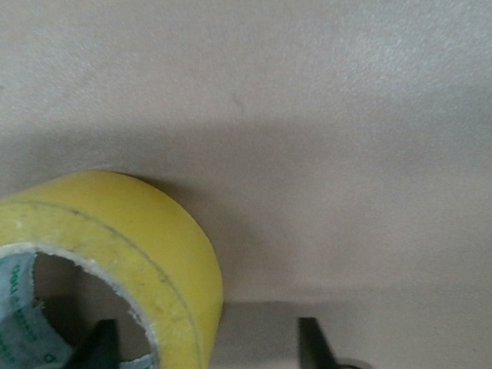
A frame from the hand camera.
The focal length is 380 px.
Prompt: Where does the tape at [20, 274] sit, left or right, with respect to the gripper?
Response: Left.

